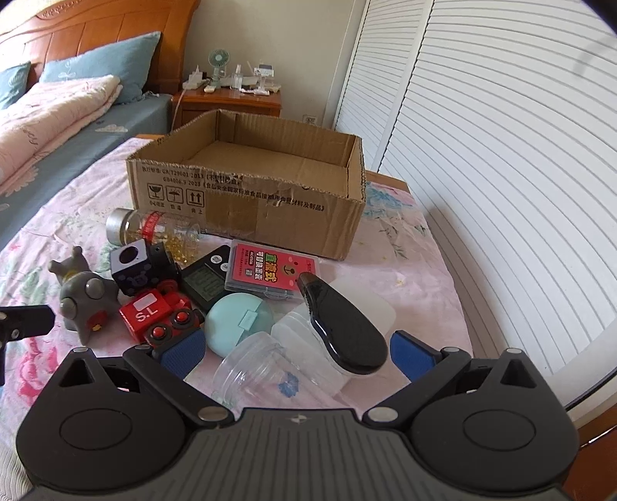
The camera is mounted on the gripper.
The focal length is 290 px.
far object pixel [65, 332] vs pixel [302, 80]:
pixel [302, 80]
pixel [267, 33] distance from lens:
1.10 m
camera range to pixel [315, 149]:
0.46 m
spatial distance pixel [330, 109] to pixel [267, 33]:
0.56 m
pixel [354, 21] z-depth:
1.06 m
